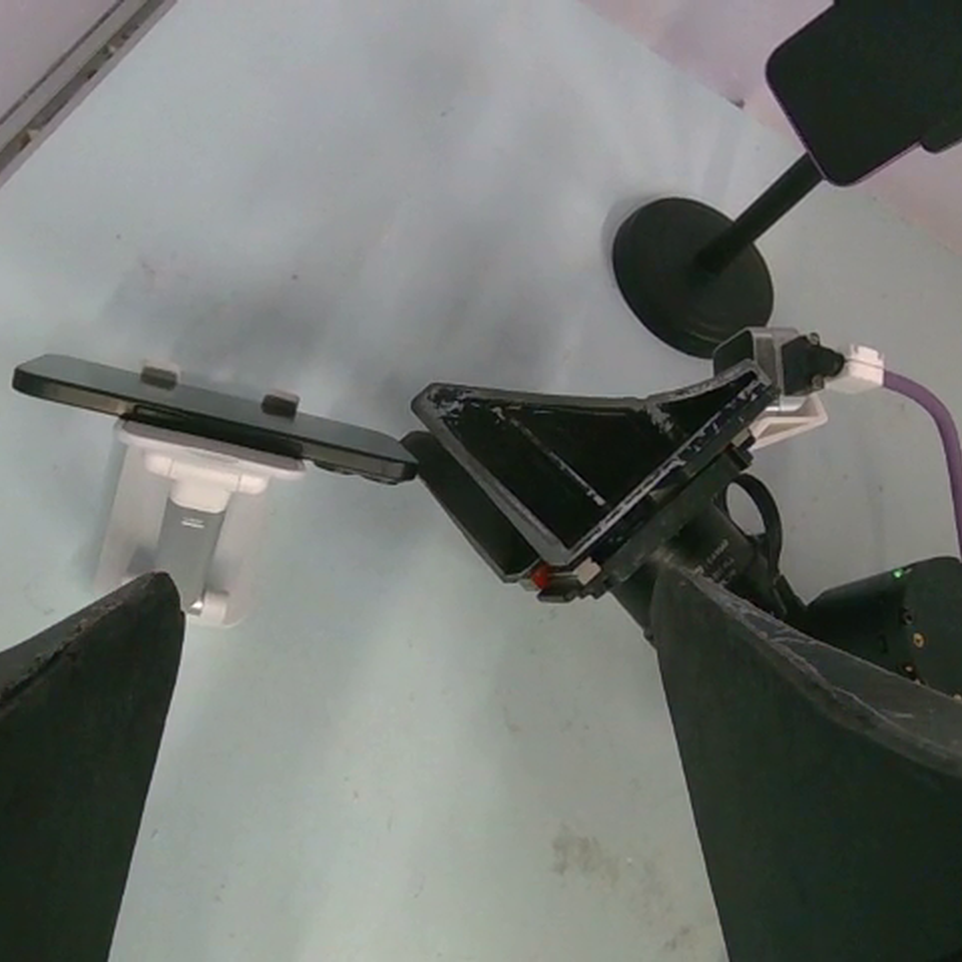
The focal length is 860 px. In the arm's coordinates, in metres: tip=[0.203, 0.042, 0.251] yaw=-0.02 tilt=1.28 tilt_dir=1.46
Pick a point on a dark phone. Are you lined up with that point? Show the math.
Dark phone: pixel (163, 401)
Spot straight below the gripper: (231, 733)
Gap right in the picture ≈ -0.044 m
Gap up in the picture ≈ 0.102 m
Picture right, in the arm's axes = (cos(yaw), sin(yaw)) = (cos(-0.02), sin(-0.02)) = (1.000, -0.020)
Picture up, in the arm's axes = (-sin(yaw), cos(yaw)) = (0.020, 1.000)
Move = gap right × picture right + gap up × picture up = -0.044 × (1.000, -0.020) + 0.102 × (0.020, 1.000) = (-0.042, 0.103) m
Goal = tip + move = (0.203, 0.042) + (-0.042, 0.103) = (0.161, 0.145) m
Distance to move = √((-0.042)² + 0.103²) = 0.111 m
Lined up (within 0.02 m)? 0.111 ≥ 0.02, so no
